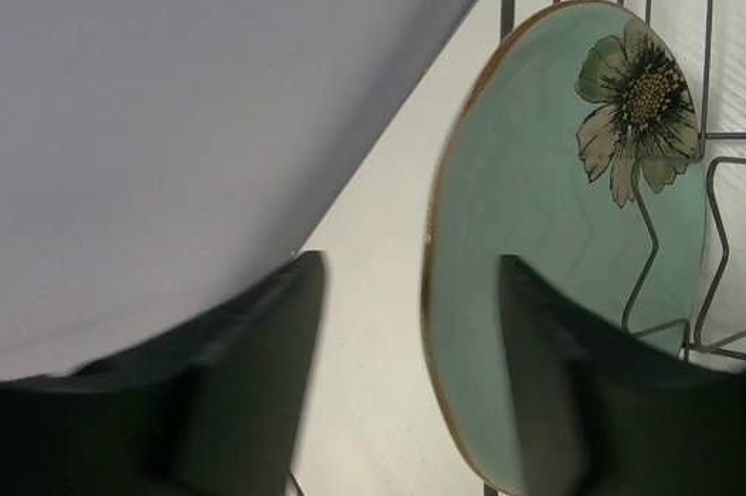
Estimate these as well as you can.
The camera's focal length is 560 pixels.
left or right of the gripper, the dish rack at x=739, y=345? right
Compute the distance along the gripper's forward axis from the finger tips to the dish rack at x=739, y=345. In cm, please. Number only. 4.2
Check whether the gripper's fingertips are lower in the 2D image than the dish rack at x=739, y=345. no
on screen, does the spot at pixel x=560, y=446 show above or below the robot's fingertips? below
